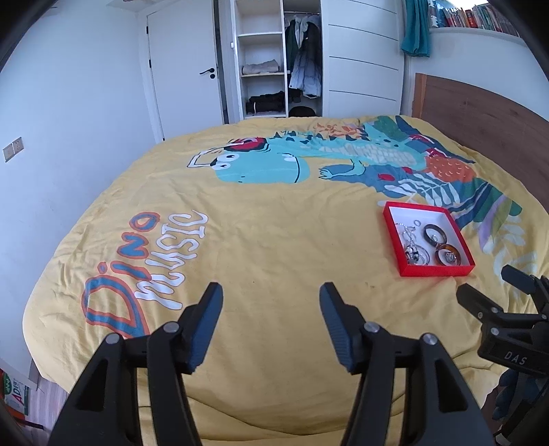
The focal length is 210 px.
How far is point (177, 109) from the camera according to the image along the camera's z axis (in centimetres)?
184.6

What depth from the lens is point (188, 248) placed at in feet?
1.415

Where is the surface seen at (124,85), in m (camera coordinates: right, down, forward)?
(-1.474, -1.459, 1.319)

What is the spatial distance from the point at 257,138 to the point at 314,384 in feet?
3.152

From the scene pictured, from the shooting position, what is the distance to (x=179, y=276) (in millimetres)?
370

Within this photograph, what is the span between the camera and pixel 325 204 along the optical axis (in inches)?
20.78

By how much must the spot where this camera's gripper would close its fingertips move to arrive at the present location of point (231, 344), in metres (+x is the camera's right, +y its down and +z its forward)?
(-0.060, 0.134, 0.146)

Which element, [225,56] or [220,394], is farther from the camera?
[225,56]

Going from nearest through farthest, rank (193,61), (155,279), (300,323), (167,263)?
(300,323) → (155,279) → (167,263) → (193,61)

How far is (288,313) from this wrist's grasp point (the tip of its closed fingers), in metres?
0.213

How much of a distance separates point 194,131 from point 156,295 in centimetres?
215.8

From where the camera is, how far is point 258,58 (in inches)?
59.95

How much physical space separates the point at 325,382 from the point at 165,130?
263.3 cm

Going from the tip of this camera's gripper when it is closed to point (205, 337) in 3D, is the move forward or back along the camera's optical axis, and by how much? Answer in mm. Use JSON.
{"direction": "back", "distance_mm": 51}

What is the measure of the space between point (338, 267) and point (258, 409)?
284 millimetres

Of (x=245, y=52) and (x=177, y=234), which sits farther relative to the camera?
(x=245, y=52)

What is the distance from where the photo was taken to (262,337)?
0.943 feet

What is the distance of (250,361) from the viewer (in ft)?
0.843

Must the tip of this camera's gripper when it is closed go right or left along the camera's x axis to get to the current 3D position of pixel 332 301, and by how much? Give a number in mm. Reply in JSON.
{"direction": "right", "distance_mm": 30}

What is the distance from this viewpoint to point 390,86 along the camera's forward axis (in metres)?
1.261

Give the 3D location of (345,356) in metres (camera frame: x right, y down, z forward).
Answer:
(0.029, 0.049, 0.068)

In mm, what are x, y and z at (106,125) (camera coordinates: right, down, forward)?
(-1461, -939, 1256)

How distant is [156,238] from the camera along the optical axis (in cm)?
45.5

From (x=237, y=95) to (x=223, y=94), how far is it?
0.533 metres

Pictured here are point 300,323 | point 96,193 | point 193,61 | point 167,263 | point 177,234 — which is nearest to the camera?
point 300,323

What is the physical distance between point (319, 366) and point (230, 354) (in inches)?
5.06

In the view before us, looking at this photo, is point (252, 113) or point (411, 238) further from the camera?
point (252, 113)
